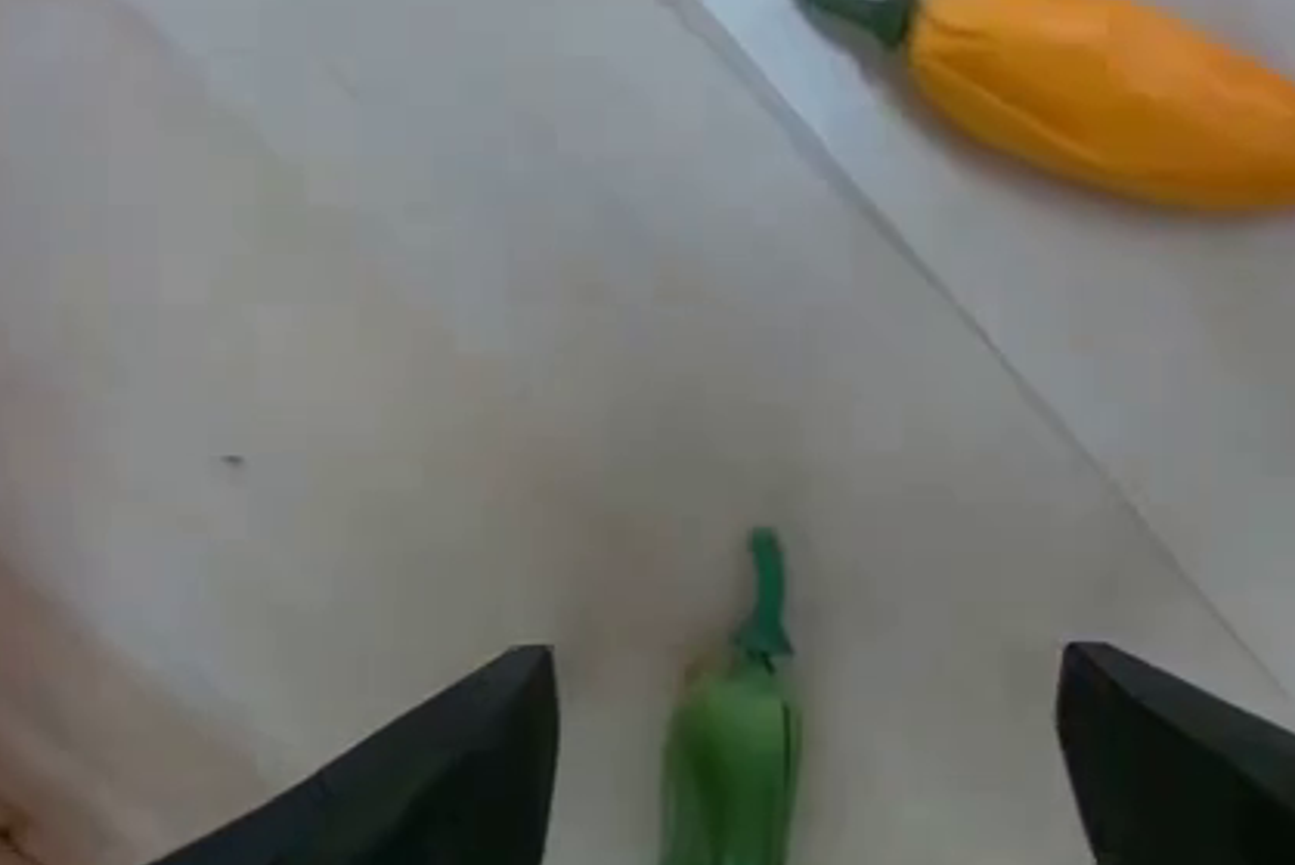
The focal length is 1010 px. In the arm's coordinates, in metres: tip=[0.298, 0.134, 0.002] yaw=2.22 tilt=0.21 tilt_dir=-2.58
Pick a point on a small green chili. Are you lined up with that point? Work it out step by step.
Small green chili: at (732, 810)
Going straight down, the gripper lands at: (805, 674)
Offset right in the picture: about -0.009 m
Offset up in the picture: about -0.013 m
Picture right, in the arm's axes = (cos(yaw), sin(yaw)) = (cos(2.22), sin(2.22)) = (-0.605, 0.797)
Picture up, in the arm's axes = (-sin(yaw), cos(yaw)) = (-0.797, -0.605)
Move = offset right * picture right + offset up * picture up = -0.009 * (-0.605, 0.797) + (-0.013) * (-0.797, -0.605) = (0.016, 0.001) m
Target = tip + move = (0.298, 0.134) + (0.016, 0.001) = (0.314, 0.135) m
Distance to move = sqrt(0.016^2 + 0.001^2) = 0.016 m
Lined up (within 0.02 m)? 0.016 < 0.02, so yes
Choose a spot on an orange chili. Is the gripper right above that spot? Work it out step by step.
Orange chili: at (1138, 91)
Going straight down, the gripper lands at: (805, 674)
Offset right in the picture: about 0.031 m
Offset up in the picture: about 0.062 m
Picture right, in the arm's axes = (cos(yaw), sin(yaw)) = (cos(2.22), sin(2.22)) = (-0.605, 0.797)
Picture up, in the arm's axes = (-sin(yaw), cos(yaw)) = (-0.797, -0.605)
Move = offset right * picture right + offset up * picture up = 0.031 * (-0.605, 0.797) + 0.062 * (-0.797, -0.605) = (-0.068, -0.013) m
Target = tip + move = (0.298, 0.134) + (-0.068, -0.013) = (0.230, 0.121) m
Distance to move = sqrt((-0.068)^2 + (-0.013)^2) = 0.069 m
Lined up (within 0.02 m)? 0.069 >= 0.02, so no
